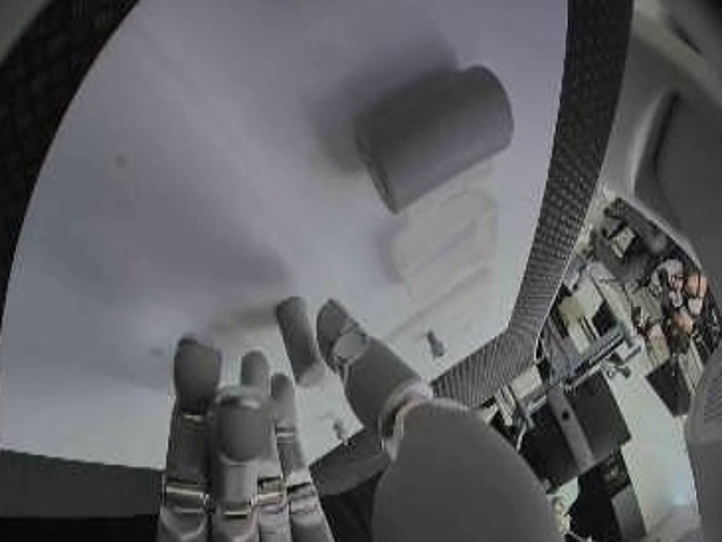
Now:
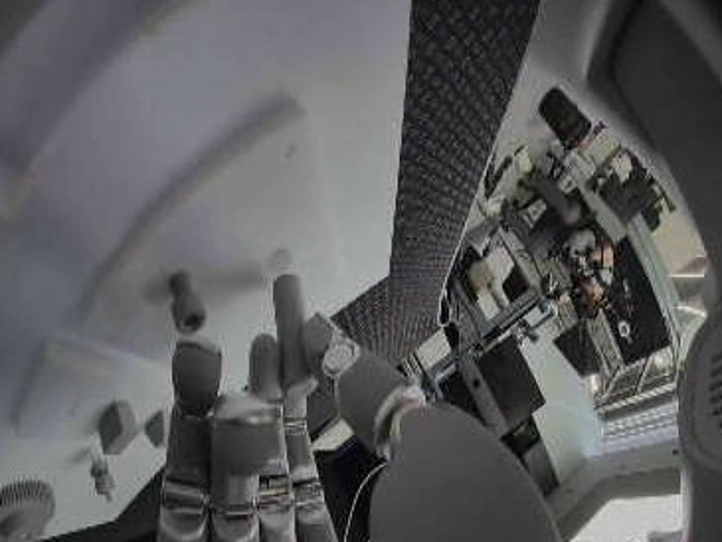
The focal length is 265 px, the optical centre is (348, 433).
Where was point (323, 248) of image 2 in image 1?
[478, 316]
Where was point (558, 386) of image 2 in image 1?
[652, 427]
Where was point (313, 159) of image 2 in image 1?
[486, 280]
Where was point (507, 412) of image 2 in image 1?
[594, 445]
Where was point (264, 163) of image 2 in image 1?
[470, 285]
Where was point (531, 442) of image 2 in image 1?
[621, 484]
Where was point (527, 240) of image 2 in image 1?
[616, 270]
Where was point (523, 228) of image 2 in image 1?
[612, 258]
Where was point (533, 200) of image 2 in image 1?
[620, 229]
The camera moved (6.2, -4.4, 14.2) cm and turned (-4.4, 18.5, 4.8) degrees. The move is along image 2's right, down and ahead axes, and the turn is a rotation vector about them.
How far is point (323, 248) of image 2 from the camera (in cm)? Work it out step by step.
In image 1: (478, 316)
Lens distortion: too large to triangulate
Depth by eye: about 15.2 cm
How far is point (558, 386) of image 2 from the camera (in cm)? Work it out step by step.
In image 1: (652, 427)
Lens distortion: too large to triangulate
Depth by eye: about 263.5 cm
